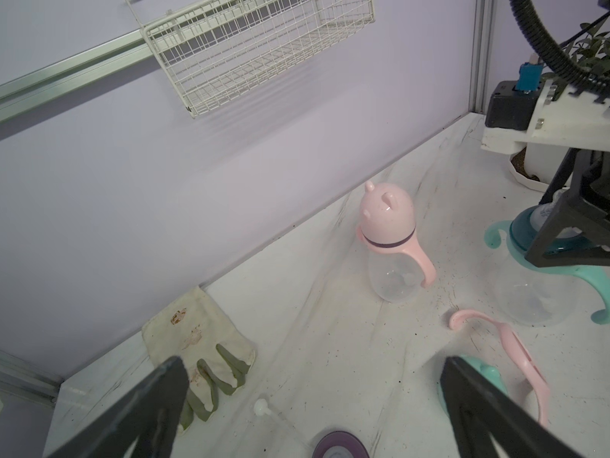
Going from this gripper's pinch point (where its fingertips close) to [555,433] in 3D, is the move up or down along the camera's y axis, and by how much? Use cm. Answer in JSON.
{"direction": "down", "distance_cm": 14.2}

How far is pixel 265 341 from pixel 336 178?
380 millimetres

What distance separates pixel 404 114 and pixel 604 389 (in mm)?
578

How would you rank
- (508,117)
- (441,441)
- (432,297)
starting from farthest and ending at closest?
(432,297), (441,441), (508,117)

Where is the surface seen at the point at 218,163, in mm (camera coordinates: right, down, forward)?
(-162, -117, 496)

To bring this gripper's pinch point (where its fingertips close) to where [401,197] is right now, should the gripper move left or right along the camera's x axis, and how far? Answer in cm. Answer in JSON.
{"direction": "right", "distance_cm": 10.5}

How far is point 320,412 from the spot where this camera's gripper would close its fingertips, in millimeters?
294

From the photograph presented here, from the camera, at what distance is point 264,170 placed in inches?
21.34

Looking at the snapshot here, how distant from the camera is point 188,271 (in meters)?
0.57

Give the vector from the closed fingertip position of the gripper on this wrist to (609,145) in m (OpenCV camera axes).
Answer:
(0.195, -0.100, 0.062)

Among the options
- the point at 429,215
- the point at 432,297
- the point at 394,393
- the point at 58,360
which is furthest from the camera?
the point at 58,360

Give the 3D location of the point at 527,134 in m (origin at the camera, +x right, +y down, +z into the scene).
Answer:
(0.171, -0.068, 0.187)

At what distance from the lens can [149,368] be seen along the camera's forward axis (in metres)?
0.47

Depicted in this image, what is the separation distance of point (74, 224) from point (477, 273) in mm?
650

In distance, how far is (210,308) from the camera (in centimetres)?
50.4

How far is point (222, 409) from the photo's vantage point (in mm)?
380

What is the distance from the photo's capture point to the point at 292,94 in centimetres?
49.7

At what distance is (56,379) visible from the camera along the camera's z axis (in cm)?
54.5

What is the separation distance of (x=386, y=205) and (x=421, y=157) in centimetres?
41.9

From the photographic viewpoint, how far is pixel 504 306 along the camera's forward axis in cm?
33.8

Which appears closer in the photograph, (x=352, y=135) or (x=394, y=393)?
(x=394, y=393)

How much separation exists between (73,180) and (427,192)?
0.63 meters

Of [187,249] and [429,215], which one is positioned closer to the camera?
[429,215]

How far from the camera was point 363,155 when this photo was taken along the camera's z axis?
2.091 feet

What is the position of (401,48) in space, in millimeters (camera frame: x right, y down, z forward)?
(215, -374, 553)

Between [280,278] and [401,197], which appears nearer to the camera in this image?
[401,197]

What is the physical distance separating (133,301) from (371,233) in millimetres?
510
